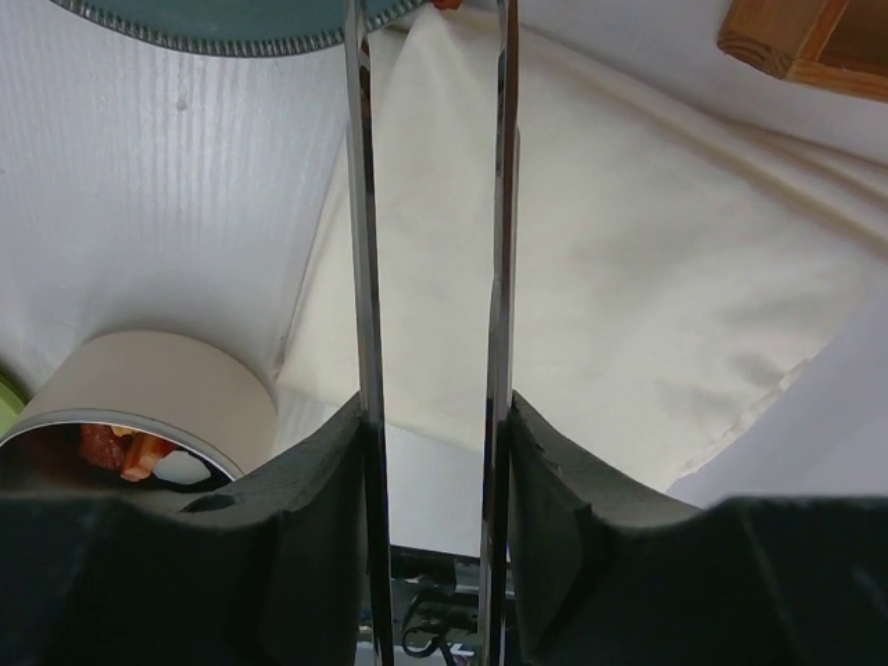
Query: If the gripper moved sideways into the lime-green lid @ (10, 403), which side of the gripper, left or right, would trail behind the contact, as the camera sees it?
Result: Right
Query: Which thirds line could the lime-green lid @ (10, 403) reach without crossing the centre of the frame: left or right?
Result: Left
